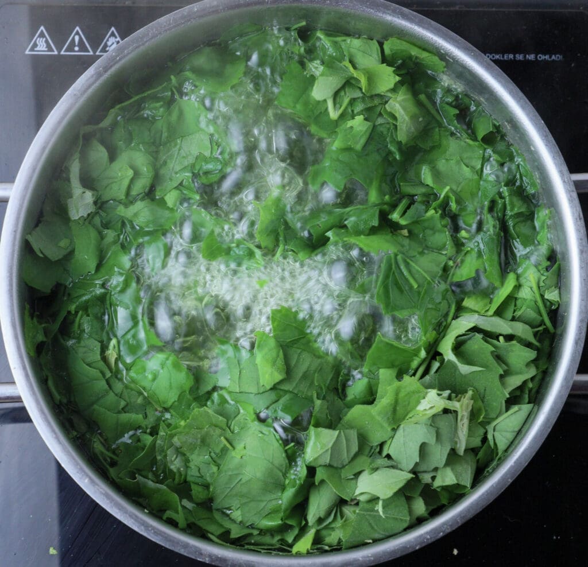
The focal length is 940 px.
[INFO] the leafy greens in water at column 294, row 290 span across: 0.225 metres
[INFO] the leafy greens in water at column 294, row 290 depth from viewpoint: 0.419 metres
